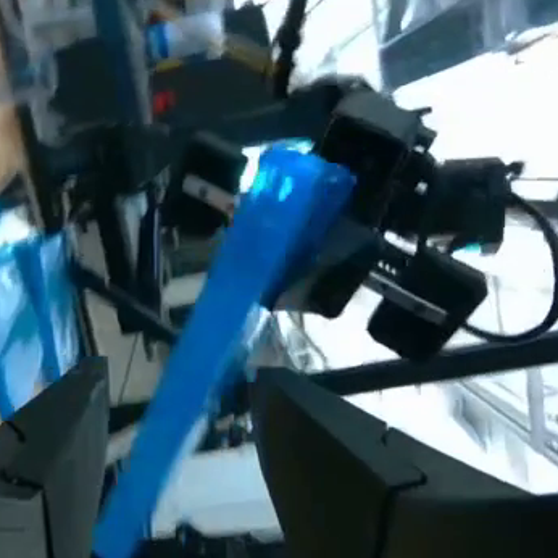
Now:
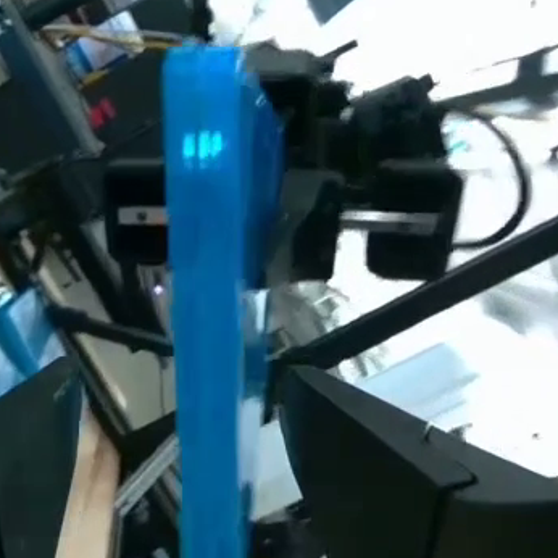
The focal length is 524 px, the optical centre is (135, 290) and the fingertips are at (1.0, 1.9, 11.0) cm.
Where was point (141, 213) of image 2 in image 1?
[203, 189]
